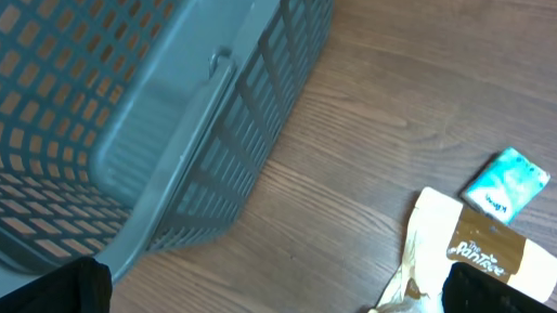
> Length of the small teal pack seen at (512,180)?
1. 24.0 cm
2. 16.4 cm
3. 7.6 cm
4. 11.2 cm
3.
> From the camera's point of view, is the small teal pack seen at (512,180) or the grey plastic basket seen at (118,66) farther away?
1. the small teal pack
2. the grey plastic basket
2.
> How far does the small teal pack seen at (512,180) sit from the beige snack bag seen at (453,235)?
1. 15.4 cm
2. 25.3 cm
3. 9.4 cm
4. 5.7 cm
3.
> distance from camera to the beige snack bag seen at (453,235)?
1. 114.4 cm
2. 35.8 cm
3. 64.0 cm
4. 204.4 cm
2.
